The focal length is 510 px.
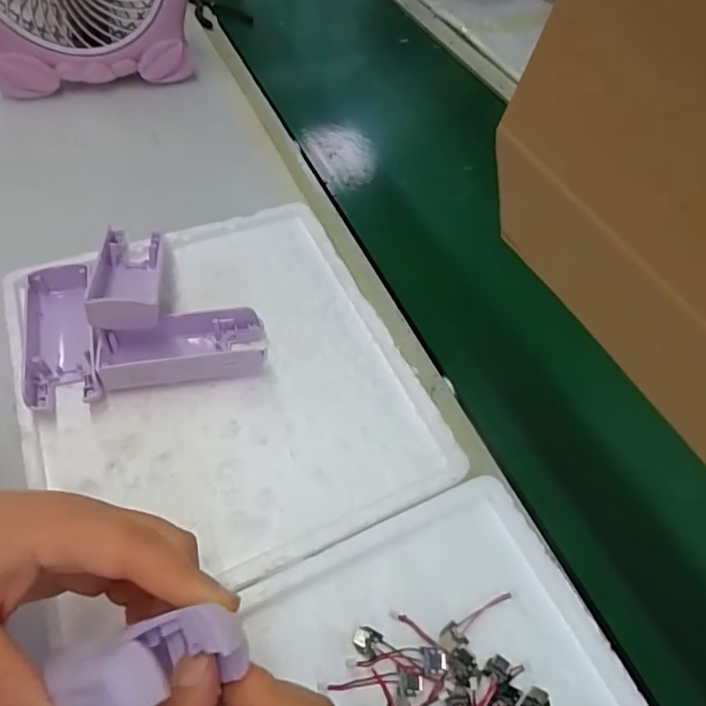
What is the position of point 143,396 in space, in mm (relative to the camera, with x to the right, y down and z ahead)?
(-144, 29, 349)

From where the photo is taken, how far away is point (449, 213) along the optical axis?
53.1 cm

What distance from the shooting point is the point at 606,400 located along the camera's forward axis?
0.404 metres

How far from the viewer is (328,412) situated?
36.4 centimetres

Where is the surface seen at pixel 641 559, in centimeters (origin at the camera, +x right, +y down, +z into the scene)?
(19.2, 13.7, 37.2)

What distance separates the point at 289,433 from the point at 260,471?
0.105 feet

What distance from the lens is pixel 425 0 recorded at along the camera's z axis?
77.0cm

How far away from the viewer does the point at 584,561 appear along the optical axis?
38.6 centimetres

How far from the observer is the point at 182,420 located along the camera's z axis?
1.128 ft

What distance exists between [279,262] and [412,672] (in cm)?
29.3

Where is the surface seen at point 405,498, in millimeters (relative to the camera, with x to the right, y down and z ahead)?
(31, 88, 326)

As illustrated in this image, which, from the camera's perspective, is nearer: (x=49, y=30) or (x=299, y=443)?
(x=299, y=443)

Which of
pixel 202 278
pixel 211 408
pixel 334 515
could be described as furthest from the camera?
pixel 202 278

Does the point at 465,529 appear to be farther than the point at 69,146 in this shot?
No

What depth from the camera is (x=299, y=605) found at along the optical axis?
291 mm

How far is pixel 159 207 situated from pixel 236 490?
1.163ft

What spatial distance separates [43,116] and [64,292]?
289mm

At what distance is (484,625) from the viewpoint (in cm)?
29.9

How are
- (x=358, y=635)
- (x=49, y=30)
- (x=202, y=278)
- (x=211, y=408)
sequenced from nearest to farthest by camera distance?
(x=358, y=635) < (x=211, y=408) < (x=202, y=278) < (x=49, y=30)

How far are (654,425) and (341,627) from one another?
0.846ft

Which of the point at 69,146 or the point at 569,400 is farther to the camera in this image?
the point at 69,146

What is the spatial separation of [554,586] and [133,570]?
0.235 meters

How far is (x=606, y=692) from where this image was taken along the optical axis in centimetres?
29.0
